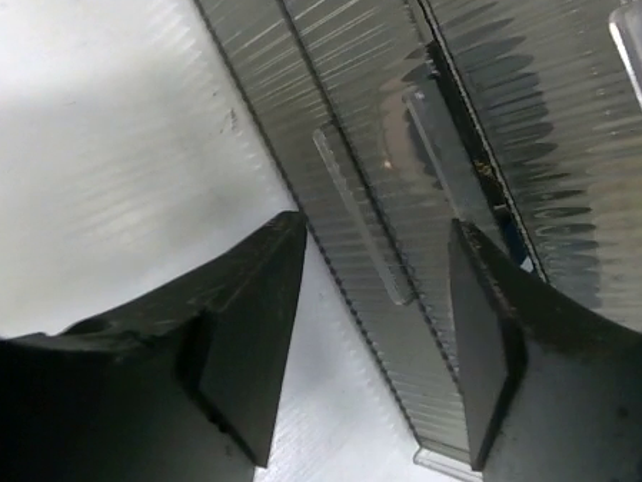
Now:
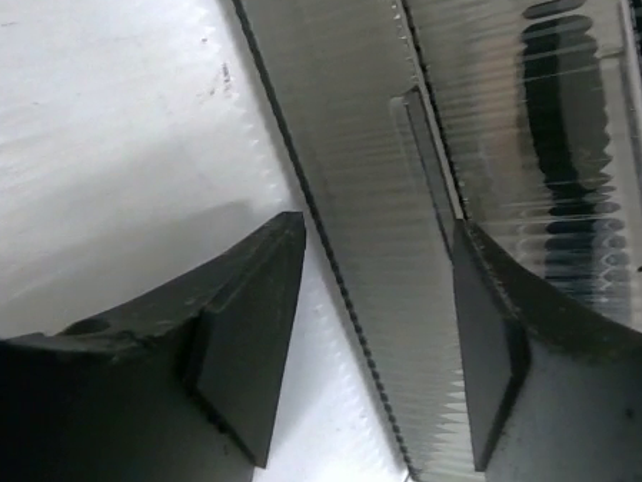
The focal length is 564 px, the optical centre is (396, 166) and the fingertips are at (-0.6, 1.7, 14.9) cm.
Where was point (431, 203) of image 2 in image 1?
[359, 211]
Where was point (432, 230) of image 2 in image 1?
[365, 232]
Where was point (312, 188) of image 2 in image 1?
[298, 199]
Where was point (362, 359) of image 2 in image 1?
[361, 337]
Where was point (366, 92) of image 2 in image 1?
[304, 126]
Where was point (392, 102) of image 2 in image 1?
[315, 132]
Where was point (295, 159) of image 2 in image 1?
[285, 177]
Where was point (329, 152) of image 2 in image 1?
[298, 172]
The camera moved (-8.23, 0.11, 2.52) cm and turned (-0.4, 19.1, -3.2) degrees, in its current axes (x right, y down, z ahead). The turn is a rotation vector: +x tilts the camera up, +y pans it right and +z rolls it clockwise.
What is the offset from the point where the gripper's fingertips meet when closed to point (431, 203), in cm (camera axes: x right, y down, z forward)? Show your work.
Match in image 1: (359, 211)
Lens distortion: small
Without the rotation = (359, 211) rotated by (0.4, -19.1, 3.2) degrees = (156, 203)
Shift in x = 156 - 431 = -275 px
Pixels from centre = 156 - 396 = -240 px
Depth = (focal length * move right - pixels from centre * move ahead) / shift = (564 * (-8.23) - (-240) * 2.52) / (-275) = (-4641.72 - (-604.8)) / (-275) = -4036.92 / (-275) = 14.7 cm
Right of the camera = (x - centre x) * depth / focal length = (431 - 396) * 14.7 / 564 = 0.9 cm
Down from the camera = (y - centre y) * depth / focal length = (203 - 166) * 14.7 / 564 = 1.0 cm
From the fingertips = (right, down, depth) - fingertips = (0.9, 1.0, 14.7) - (-0.6, 1.7, 14.9) = (1.5, -0.7, -0.2) cm
Between the fingers? yes
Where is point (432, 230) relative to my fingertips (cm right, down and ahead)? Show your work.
Match in image 1: (365, 232)
Lens distortion: small
Without the rotation = (365, 232) rotated by (0.4, -19.1, 3.2) degrees = (162, 226)
Shift in x = 162 - 432 = -270 px
Pixels from centre = 162 - 396 = -234 px
Depth = (focal length * move right - pixels from centre * move ahead) / shift = (564 * (-8.23) - (-234) * 2.52) / (-270) = (-4641.72 - (-589.68)) / (-270) = -4052.04 / (-270) = 15.0 cm
Right of the camera = (x - centre x) * depth / focal length = (432 - 396) * 15.0 / 564 = 1.0 cm
Down from the camera = (y - centre y) * depth / focal length = (230 - 166) * 15.0 / 564 = 1.7 cm
From the fingertips = (right, down, depth) - fingertips = (1.0, 1.7, 15.0) - (-0.6, 1.7, 14.9) = (1.6, 0.0, 0.1) cm
Between the fingers? yes
